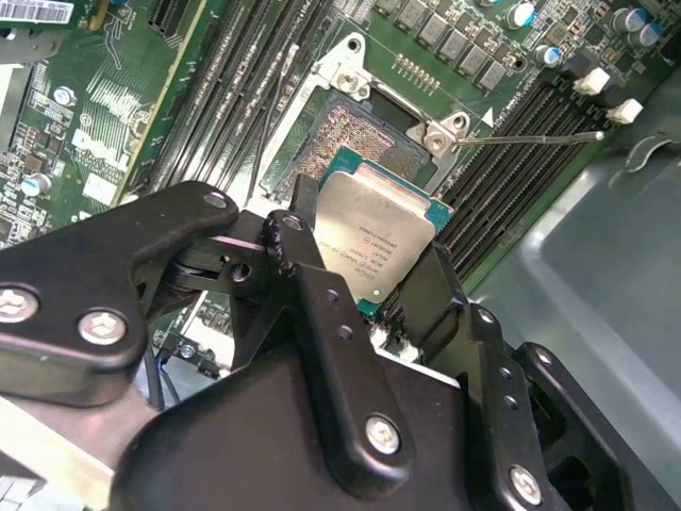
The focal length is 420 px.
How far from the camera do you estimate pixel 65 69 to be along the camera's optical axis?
17.5 centimetres

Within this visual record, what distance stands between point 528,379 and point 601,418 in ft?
0.06

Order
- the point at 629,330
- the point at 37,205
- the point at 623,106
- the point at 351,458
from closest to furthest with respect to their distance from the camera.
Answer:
1. the point at 351,458
2. the point at 629,330
3. the point at 623,106
4. the point at 37,205

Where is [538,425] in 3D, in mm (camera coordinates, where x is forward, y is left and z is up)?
(104, -50, -43)

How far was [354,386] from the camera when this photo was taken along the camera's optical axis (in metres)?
0.07

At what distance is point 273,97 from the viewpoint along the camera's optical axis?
0.18m

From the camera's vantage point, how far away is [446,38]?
0.17m

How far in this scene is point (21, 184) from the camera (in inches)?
7.77

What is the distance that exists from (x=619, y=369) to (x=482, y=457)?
9.7cm

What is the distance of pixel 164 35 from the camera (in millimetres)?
164

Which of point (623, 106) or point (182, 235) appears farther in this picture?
point (623, 106)

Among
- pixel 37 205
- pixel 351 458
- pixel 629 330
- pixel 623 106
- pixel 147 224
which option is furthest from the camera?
pixel 37 205

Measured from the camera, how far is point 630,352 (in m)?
0.14

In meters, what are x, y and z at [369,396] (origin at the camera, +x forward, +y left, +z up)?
(0.066, -0.005, -0.023)

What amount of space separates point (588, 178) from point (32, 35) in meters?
0.23

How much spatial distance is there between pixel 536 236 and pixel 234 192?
5.90 inches

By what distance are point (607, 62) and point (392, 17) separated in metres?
0.10

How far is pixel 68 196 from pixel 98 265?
0.16m

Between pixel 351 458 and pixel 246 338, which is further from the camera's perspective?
pixel 246 338

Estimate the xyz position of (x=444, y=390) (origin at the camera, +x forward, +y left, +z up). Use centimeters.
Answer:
(8.8, -2.2, -2.9)

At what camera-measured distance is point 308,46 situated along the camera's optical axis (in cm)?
17.2

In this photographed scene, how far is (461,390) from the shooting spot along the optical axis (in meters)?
0.09

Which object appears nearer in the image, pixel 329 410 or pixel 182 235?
pixel 329 410
